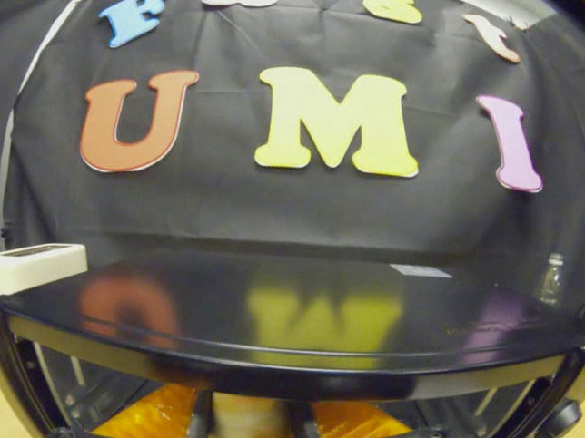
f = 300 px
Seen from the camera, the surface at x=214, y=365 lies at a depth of seven centimetres.
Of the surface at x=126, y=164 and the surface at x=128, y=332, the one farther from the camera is the surface at x=126, y=164.
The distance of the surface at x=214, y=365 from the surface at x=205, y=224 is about fifty-three centimetres.
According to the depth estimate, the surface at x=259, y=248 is fifty-eight centimetres from the camera.
